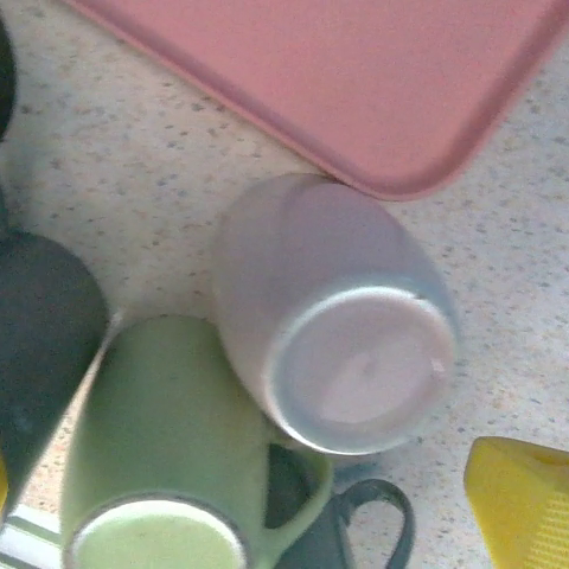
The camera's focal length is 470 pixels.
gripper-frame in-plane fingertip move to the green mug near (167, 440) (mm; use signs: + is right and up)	(-20, -35)
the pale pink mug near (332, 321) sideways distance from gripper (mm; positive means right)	25
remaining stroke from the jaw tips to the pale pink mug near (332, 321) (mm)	32
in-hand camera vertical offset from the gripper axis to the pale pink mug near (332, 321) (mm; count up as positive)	14
